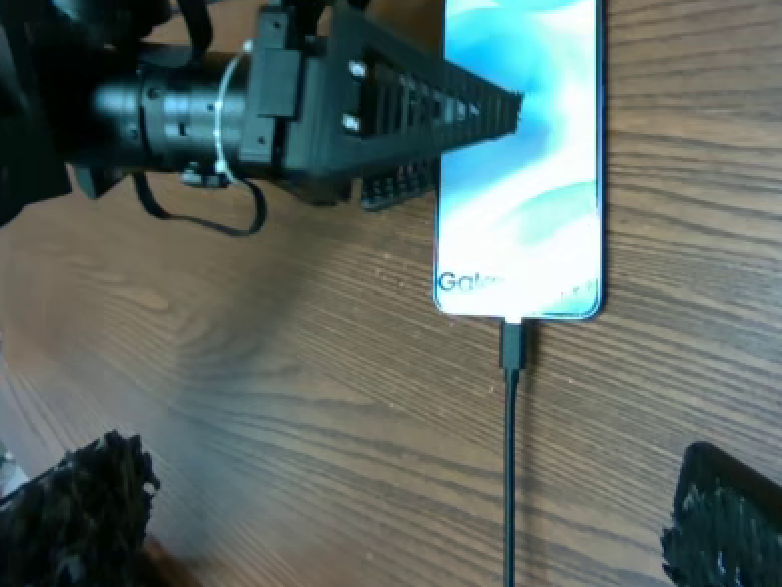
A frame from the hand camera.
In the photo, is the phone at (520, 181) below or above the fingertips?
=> above
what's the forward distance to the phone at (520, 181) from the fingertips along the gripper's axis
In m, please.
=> ~0.210 m
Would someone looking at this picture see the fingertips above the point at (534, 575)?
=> yes
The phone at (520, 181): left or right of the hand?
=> right
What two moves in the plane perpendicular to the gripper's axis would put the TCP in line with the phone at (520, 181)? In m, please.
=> 0.045 m to the right; 0.030 m down
